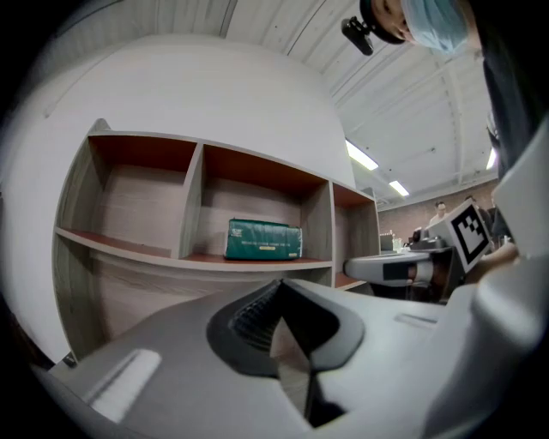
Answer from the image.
How much distance lies between the pack at (264, 238) and the point at (160, 207), point to point (centimeters)?
27
depth from camera for the pack at (264, 238)
(Unit: centimeters)
25
Relative to the camera, is the point at (202, 142) nearer than the point at (354, 153)? Reply YES or NO.
YES
Does the point at (334, 151) or the point at (339, 254) sit farther from the camera?
point at (334, 151)
I wonder if the point at (384, 180) is further away from the camera than the point at (160, 207). Reply YES or NO.
YES
In this picture, how far from the camera is the point at (310, 101) (centimeters)?
63
